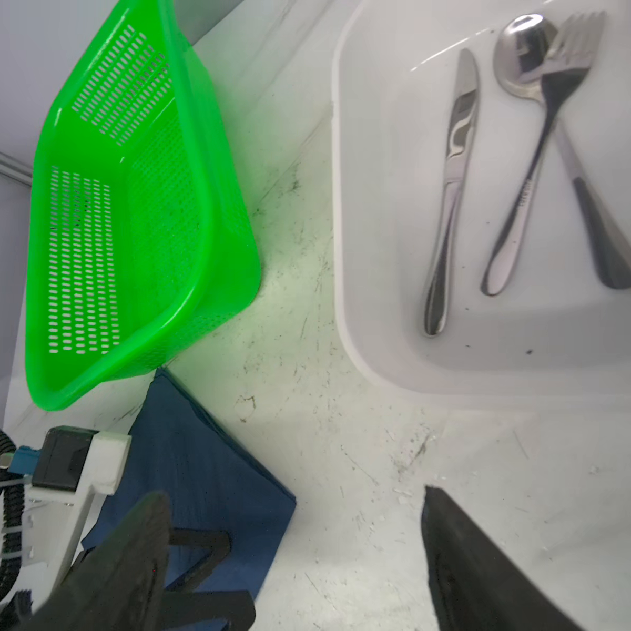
In the frame, is the knife at (466, 86) to the right or to the left of the fork at (571, 53)? Left.
If we want the gripper farther from the spoon at (525, 38), do we nudge it right or left? Left.
